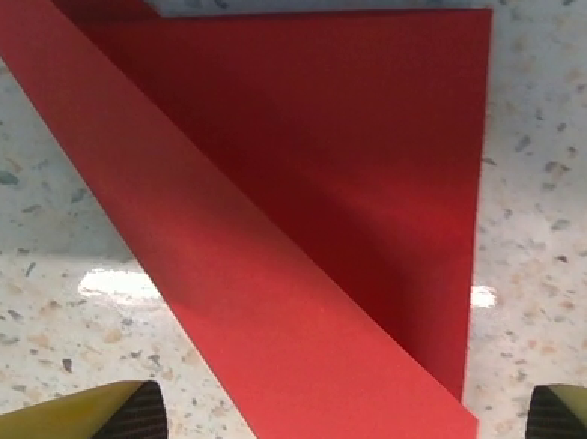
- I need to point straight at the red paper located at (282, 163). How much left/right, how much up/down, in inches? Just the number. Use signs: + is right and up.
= -0.5, +1.2
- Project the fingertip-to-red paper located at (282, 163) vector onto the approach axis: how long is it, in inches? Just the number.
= 1.1
